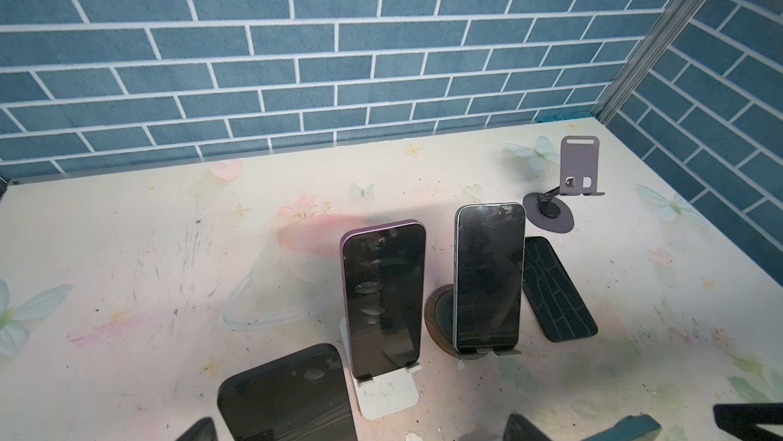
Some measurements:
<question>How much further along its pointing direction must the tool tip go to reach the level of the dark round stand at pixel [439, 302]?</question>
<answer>24 cm</answer>
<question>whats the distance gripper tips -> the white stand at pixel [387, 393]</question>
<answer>24 cm</answer>
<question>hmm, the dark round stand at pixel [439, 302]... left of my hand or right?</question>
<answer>Right</answer>
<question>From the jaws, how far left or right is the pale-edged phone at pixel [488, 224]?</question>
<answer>Right 13 cm</answer>
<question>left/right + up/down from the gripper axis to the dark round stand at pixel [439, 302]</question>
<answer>Right 10 cm; down 13 cm</answer>
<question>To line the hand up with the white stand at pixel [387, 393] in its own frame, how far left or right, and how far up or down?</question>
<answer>Right 3 cm; down 18 cm</answer>
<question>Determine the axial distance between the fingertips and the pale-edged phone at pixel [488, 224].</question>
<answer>21 cm</answer>
